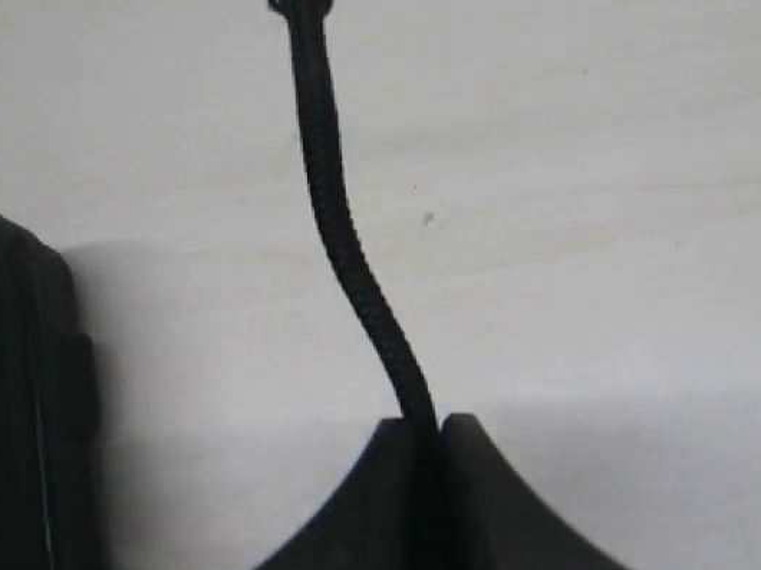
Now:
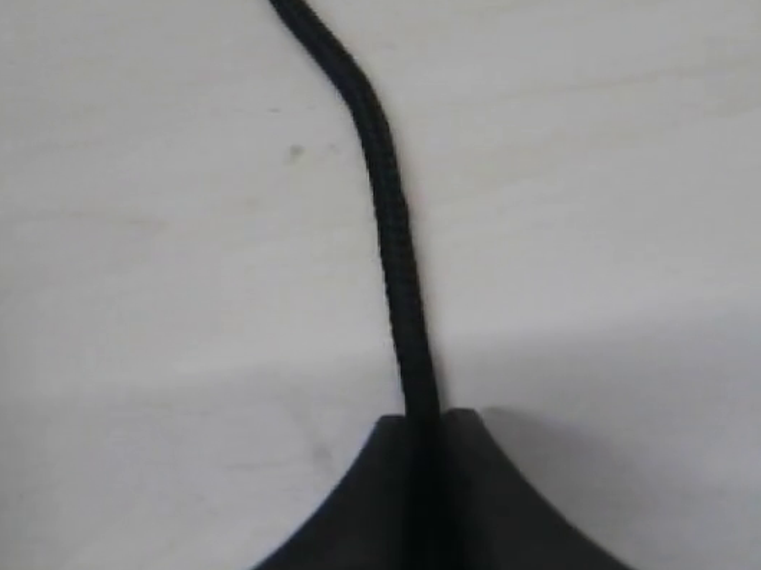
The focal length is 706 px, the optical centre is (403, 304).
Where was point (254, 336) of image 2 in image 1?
[373, 382]
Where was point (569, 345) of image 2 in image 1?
[580, 395]
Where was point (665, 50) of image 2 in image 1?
[642, 215]
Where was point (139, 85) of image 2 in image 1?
[297, 212]
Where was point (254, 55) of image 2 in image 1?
[376, 197]
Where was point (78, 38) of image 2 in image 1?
[253, 177]
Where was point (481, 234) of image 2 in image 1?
[525, 323]
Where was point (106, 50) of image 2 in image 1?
[274, 187]
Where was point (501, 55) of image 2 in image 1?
[539, 210]
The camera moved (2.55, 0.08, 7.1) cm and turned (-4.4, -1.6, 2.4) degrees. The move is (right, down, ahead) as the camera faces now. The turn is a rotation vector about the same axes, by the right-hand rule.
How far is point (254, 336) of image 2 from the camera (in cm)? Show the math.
Match in image 1: (373, 382)
Lens distortion: small
Corrected for the turn = (373, 382) rotated by (4.4, 1.6, -2.4) degrees = (395, 328)
Disparity in x = 395 - 254 = 141 px
Pixels from centre = 395 - 403 = -8 px
Depth = (focal length × move right - pixels from centre × move ahead) / disparity = (706 × 2.55 - (-8) × 7.1) / 141 = (1800.3 - (-56.8)) / 141 = 1857.1 / 141 = 13.2 cm
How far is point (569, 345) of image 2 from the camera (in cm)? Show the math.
Match in image 1: (580, 395)
Lens distortion: small
Corrected for the turn = (580, 395) rotated by (4.4, 1.6, -2.4) degrees = (602, 333)
Disparity in x = 602 - 569 = 33 px
Pixels from centre = 602 - 403 = 199 px
Depth = (focal length × move right - pixels from centre × move ahead) / disparity = (706 × 2.55 - 199 × 7.1) / 33 = (1800.3 - 1412.9) / 33 = 387.4 / 33 = 11.7 cm
